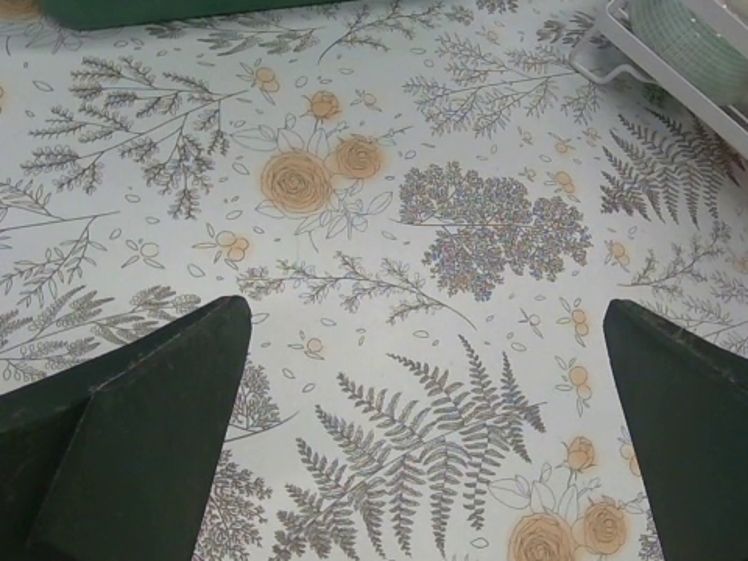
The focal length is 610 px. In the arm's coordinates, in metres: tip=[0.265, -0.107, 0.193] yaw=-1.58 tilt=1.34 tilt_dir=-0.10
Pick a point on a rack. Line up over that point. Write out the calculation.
Rack: pixel (725, 30)
Spot straight below the gripper: (296, 419)
Gap right in the image ≈ 0.230 m
Gap up in the image ≈ 0.242 m
Image right, in the arm's axes = (cos(yaw), sin(yaw)) = (cos(-1.58), sin(-1.58)) = (-0.009, -1.000)
Image up, in the arm's axes = (-sin(yaw), cos(yaw)) = (1.000, -0.009)
Move = gap right · image right + gap up · image up = 0.230 · (-0.009, -1.000) + 0.242 · (1.000, -0.009) = (0.240, -0.232) m
Target = tip + move = (0.265, -0.107) + (0.240, -0.232) = (0.505, -0.339) m
Distance to move = √(0.240² + (-0.232)²) = 0.334 m
Lined up already (within 0.02 m)? 0.334 ≥ 0.02, so no
